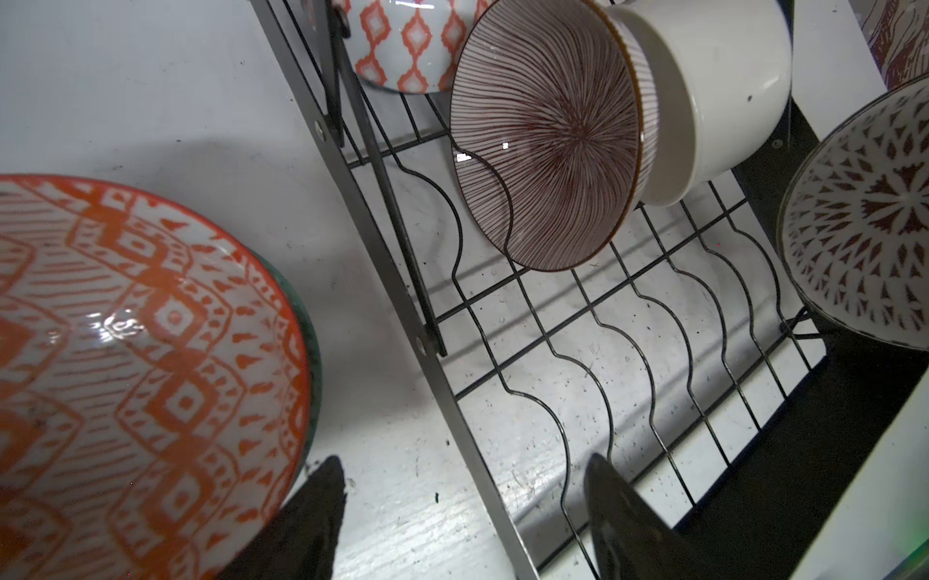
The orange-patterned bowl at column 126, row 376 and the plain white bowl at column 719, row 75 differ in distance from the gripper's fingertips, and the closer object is the orange-patterned bowl.
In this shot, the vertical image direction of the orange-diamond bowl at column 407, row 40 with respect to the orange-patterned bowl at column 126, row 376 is up.
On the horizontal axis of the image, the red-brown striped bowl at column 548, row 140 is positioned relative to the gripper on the right.
